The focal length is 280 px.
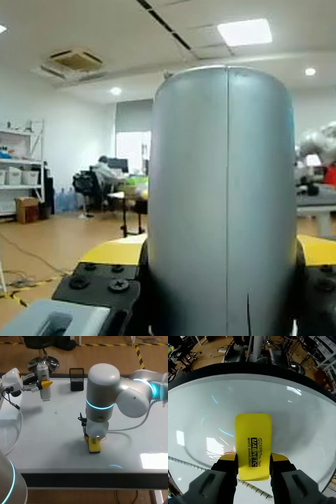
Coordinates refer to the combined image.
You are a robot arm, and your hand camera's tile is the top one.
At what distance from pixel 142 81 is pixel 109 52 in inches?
42.50

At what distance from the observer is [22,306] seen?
1.595 m

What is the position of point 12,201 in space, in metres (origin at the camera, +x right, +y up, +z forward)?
(-2.624, -0.660, 4.176)

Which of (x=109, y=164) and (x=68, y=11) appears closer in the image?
(x=68, y=11)

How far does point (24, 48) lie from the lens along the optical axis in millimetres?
3482

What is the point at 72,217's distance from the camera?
187.75 inches

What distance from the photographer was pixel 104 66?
169.81 inches

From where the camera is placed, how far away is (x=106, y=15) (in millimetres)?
2752

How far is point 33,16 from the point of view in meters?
2.669

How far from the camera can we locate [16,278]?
204.3 cm

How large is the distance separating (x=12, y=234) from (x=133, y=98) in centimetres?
363.8

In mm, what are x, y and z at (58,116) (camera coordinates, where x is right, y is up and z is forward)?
(-2160, 894, 5129)

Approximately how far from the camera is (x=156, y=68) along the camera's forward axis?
432.8cm

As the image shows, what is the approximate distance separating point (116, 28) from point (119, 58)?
969 millimetres

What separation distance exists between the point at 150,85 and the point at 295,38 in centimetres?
273.2

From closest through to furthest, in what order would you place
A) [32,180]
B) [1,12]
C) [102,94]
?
[1,12], [32,180], [102,94]

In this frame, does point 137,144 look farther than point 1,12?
Yes
